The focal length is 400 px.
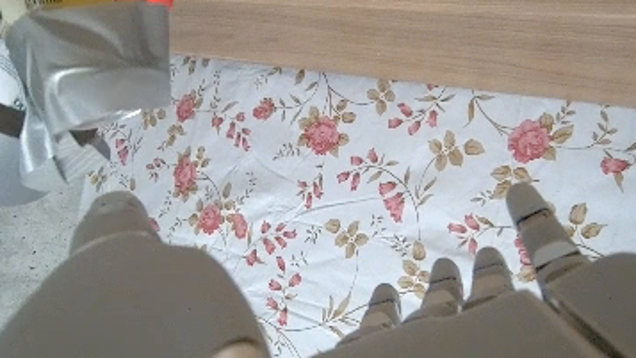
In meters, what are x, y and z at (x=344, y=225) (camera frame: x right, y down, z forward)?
(0.039, 0.064, 0.578)

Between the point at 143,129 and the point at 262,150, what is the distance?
0.305m

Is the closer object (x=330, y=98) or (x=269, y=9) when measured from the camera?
(x=269, y=9)

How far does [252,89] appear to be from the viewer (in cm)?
70.7

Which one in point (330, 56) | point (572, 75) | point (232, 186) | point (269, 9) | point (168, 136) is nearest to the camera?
point (572, 75)

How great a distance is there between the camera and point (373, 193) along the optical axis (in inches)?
22.38

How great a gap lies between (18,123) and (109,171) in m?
0.688

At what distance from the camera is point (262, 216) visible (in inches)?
25.49

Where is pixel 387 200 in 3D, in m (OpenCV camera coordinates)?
(0.098, 0.029, 0.557)

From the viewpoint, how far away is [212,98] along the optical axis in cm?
74.7

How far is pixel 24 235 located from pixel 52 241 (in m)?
0.062

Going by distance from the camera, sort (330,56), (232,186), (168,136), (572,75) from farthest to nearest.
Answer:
(168,136) → (232,186) → (330,56) → (572,75)

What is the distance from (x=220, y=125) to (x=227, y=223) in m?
0.167

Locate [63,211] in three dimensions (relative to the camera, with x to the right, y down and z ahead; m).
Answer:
(-0.607, 0.073, 0.941)

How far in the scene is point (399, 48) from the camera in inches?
19.24

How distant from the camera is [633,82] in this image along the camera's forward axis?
0.407 meters

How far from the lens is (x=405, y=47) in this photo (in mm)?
480

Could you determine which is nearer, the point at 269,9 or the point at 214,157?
the point at 269,9

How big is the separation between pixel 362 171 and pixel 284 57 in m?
0.203

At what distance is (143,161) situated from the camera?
0.803 m

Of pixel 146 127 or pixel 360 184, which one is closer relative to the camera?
pixel 360 184

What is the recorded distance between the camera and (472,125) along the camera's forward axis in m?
0.526

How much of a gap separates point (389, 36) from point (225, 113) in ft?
1.183
